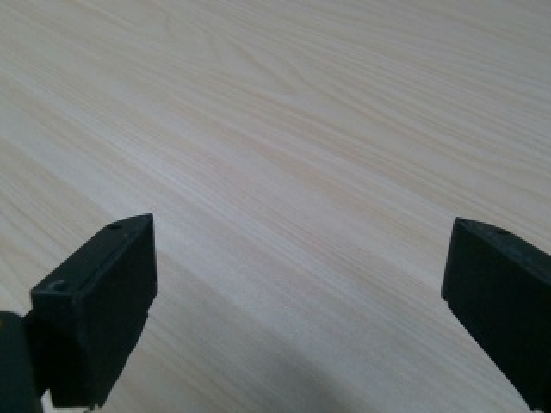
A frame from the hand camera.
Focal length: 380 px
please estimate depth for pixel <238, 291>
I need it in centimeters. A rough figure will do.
15
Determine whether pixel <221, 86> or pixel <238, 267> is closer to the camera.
pixel <238, 267>
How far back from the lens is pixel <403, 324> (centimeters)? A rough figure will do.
15
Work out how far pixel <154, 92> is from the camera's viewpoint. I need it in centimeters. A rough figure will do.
22
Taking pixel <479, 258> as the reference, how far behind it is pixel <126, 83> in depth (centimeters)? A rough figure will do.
14
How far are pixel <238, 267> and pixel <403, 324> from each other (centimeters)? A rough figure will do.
7
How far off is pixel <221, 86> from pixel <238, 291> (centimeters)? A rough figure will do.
14
